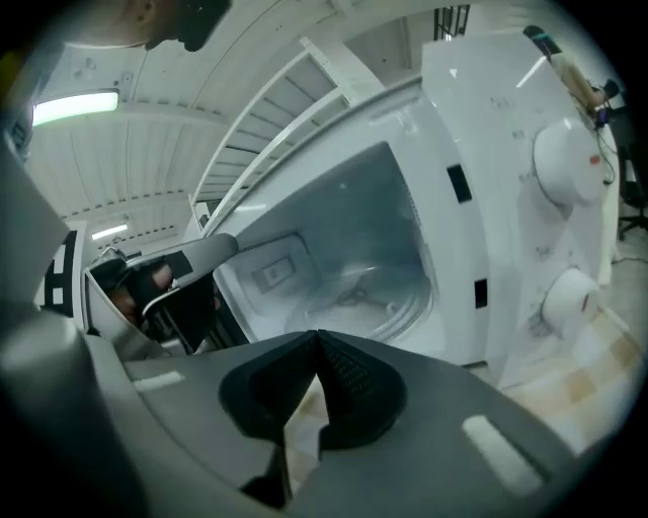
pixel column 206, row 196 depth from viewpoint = 149.1 cm
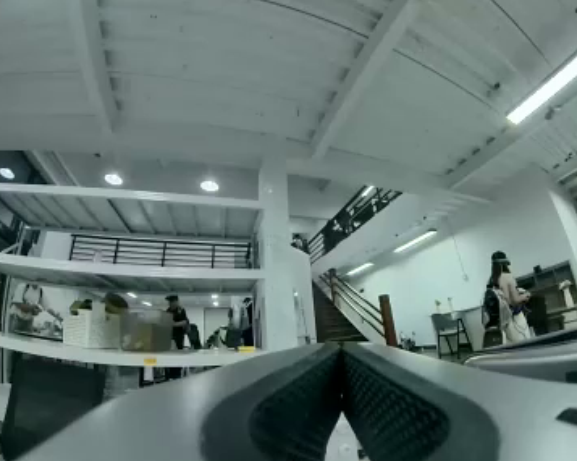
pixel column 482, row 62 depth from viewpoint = 136.0 cm
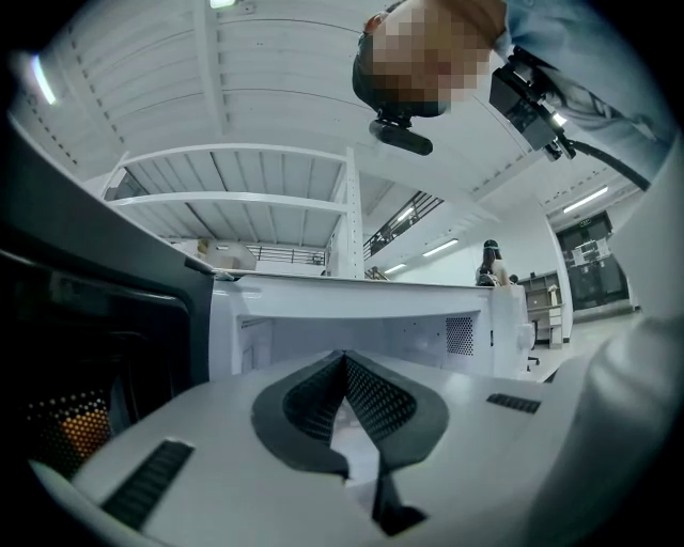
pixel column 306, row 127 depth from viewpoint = 146.6 cm
